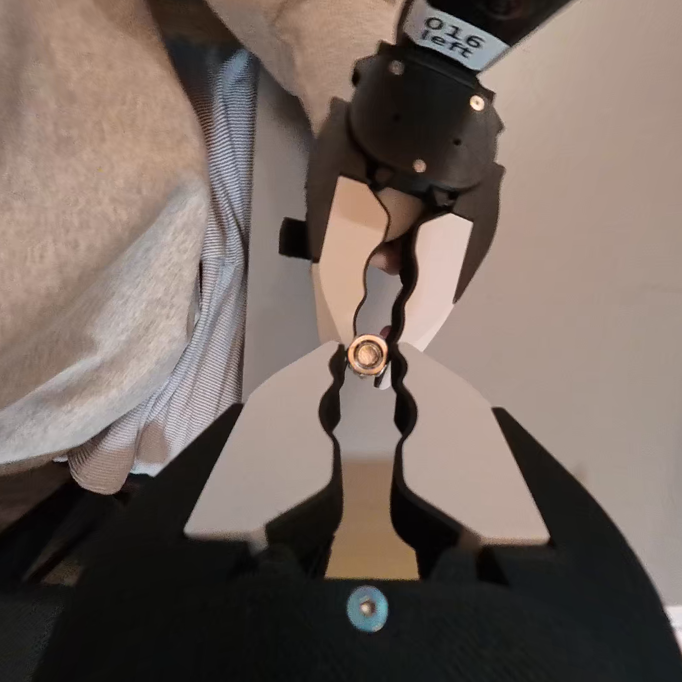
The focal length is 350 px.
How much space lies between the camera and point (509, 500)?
2.60 inches

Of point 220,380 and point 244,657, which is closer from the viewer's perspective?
point 244,657

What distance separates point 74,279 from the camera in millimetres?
209

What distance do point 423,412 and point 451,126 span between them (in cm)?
14.2

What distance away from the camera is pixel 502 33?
0.429ft

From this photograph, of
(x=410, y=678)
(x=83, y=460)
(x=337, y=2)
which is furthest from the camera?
(x=83, y=460)

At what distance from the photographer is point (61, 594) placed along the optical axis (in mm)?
277

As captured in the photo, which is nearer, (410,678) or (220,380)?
(410,678)

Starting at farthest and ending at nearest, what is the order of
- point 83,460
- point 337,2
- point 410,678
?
point 83,460
point 337,2
point 410,678

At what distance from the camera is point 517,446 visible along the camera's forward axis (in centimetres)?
7.9

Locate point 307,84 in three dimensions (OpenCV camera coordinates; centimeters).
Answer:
(-1.8, -14.8, 22.0)

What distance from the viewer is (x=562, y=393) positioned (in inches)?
12.21

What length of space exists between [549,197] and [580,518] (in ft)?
1.013

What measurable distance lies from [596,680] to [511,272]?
30.4 centimetres

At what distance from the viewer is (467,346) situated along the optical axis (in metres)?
0.304

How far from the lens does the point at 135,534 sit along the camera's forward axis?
64 mm

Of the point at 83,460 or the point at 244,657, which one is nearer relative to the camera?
the point at 244,657

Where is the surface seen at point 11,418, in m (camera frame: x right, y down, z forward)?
(-0.219, 0.054, 0.252)

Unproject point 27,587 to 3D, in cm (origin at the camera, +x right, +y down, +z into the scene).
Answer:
(-24.2, 19.4, 28.0)

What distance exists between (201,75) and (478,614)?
0.438 metres

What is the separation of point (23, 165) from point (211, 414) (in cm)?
23.5

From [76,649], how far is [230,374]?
1.103 ft

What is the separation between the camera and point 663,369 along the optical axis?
0.310 meters
